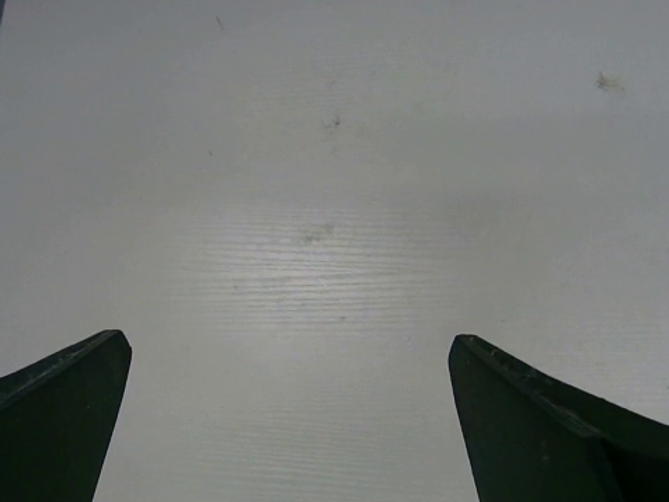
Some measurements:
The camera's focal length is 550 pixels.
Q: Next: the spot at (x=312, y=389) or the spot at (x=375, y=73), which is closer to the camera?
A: The spot at (x=312, y=389)
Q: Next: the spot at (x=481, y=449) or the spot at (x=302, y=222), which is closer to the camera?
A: The spot at (x=481, y=449)
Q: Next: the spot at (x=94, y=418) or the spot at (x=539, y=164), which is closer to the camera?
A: The spot at (x=94, y=418)
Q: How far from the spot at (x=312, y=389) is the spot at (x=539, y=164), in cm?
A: ~21.5 cm
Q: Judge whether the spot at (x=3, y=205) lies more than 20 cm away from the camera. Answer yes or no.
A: Yes
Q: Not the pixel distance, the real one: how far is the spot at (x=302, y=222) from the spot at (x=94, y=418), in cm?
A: ~26.7 cm
